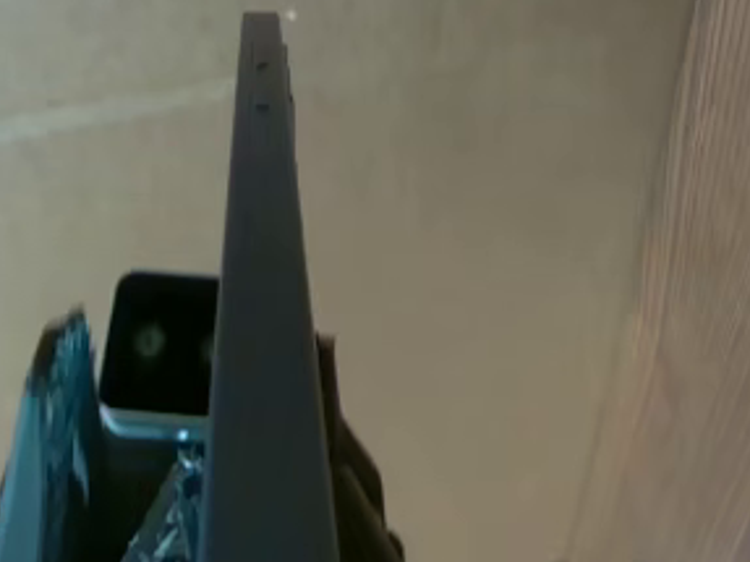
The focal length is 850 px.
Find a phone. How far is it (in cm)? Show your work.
Position in the image: (160, 333)
Opposite edges: (151, 436), (163, 272)
Size in pixels = √((163 − 151)² + (436 − 272)²) = 164 px
Physical size ≈ 4.7 cm
Distance from the camera = focal length × physical size ÷ size in pixels = 850 × 4.7 ÷ 164 = 24.4 cm
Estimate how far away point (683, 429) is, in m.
0.574
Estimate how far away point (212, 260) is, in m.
0.538
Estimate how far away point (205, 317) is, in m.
0.239
